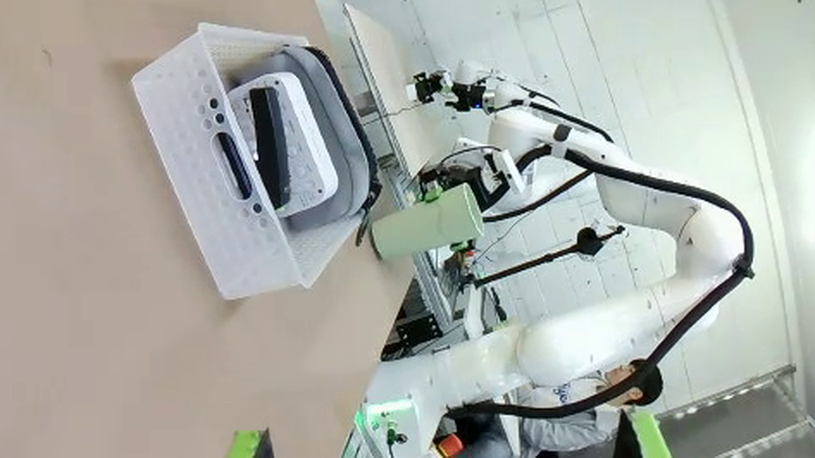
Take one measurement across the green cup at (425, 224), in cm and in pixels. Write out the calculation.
Physical size ~ 7.1 cm
Opposite edges: (419, 204), (433, 248)
Size in the image = sqrt((433 - 419)**2 + (248 - 204)**2) = 46 px
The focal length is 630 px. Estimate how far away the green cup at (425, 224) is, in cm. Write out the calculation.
Distance from the camera = focal length * physical size / size in the image = 630 * 7.1 / 46 = 97.2 cm
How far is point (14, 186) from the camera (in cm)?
29.9
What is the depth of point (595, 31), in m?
3.261
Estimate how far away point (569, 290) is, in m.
3.774
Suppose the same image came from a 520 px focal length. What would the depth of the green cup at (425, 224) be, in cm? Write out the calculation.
Distance from the camera = focal length * physical size / size in the image = 520 * 7.1 / 46 = 80.3 cm
